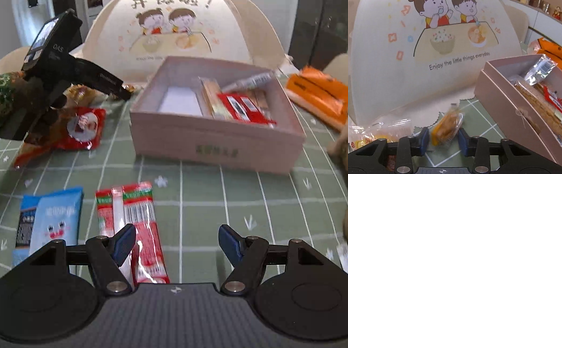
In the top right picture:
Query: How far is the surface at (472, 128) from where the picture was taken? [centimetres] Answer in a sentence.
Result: From the viewpoint of this photo, the surface at (472, 128) is 17.2 centimetres away.
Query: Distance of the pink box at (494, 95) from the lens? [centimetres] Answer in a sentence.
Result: The pink box at (494, 95) has a depth from the camera of 17.4 centimetres.
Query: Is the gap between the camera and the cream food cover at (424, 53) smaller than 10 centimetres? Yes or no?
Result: No.
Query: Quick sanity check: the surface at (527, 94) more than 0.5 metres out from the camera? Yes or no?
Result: No.
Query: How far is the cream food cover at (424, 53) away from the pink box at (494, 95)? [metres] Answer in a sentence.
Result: Going straight from the cream food cover at (424, 53) to the pink box at (494, 95) covers 0.109 metres.
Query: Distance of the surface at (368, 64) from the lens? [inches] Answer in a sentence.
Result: The estimated depth of the surface at (368, 64) from the camera is 5.2 inches.
